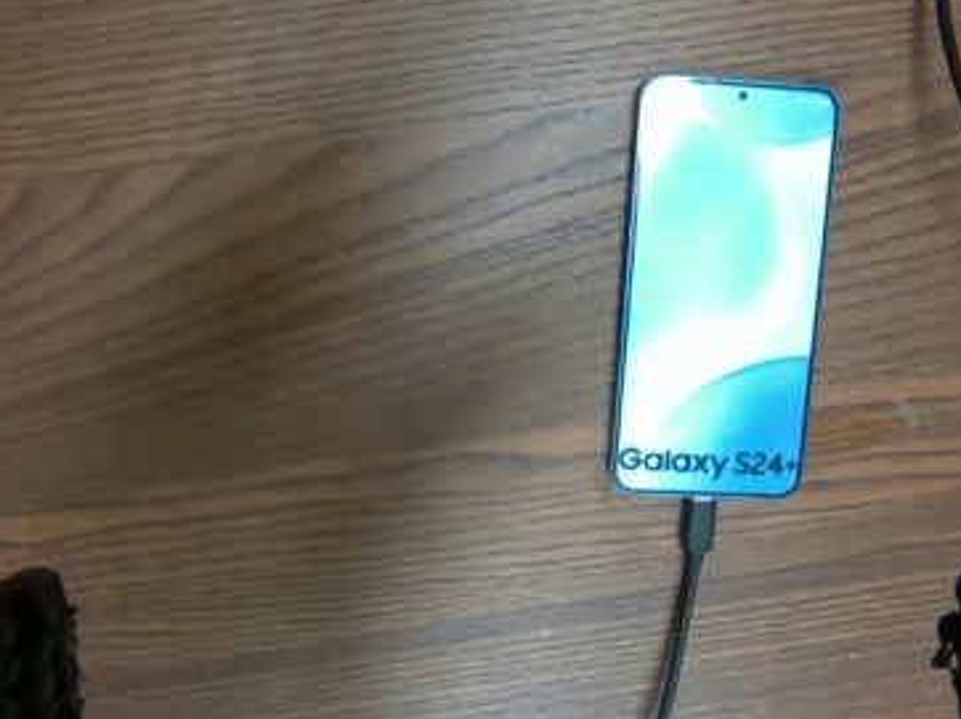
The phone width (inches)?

I'd say 2.9 inches.

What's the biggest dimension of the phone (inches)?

Probably 6.2 inches.

